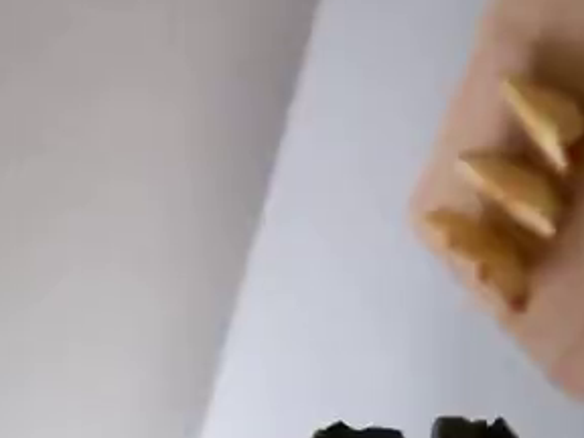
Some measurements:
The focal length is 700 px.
1. Hey, which is nearer the camera, the spot at 94,311 or the spot at 380,355?
The spot at 380,355
2. Estimate how far from the lens the spot at 363,29 is.
17.5in
3. Compared with the spot at 25,345, is the spot at 25,69 farther from the camera?
No
4. Along the viewing direction, how far away is the spot at 317,396?
20.9in
5. Find the distance between the spot at 193,110 and the camera.
23.1in
